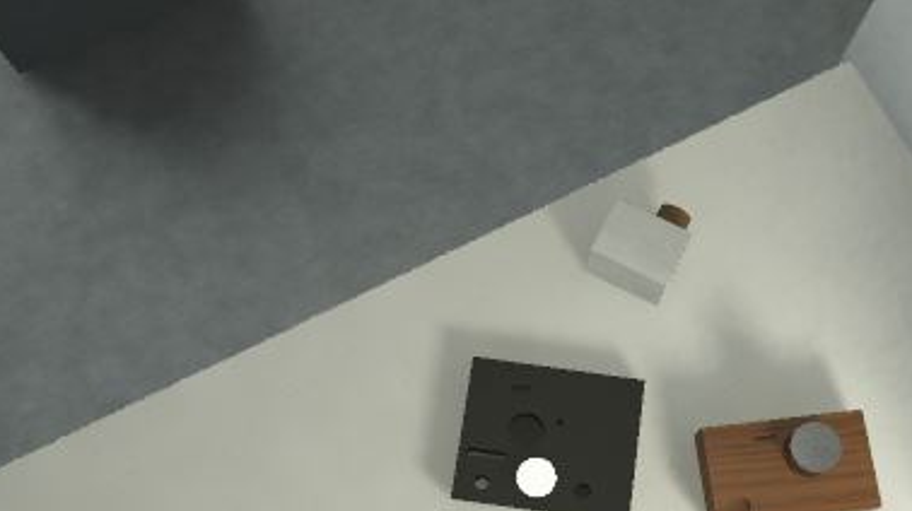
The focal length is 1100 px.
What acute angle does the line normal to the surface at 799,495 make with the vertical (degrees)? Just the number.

0

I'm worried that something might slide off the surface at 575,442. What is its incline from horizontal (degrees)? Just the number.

0

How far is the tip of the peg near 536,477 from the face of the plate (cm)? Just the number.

0.9

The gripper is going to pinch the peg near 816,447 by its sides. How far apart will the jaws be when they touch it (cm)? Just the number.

5.0

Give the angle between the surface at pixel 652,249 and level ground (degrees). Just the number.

0

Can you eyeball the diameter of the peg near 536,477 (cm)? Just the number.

3.9

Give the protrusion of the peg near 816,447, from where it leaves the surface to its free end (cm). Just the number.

3.2

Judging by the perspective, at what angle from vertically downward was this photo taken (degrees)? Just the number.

20

